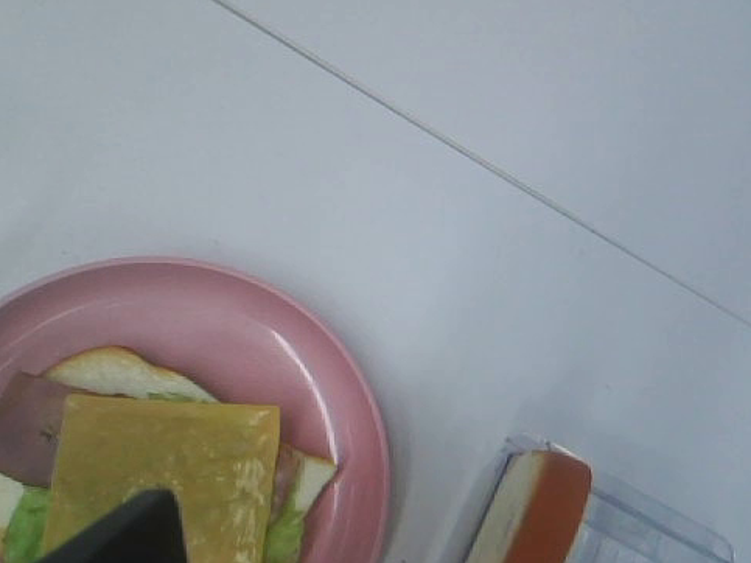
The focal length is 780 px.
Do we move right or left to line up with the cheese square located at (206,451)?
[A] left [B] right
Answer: A
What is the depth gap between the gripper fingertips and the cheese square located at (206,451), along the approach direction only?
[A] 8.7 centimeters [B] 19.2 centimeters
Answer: B
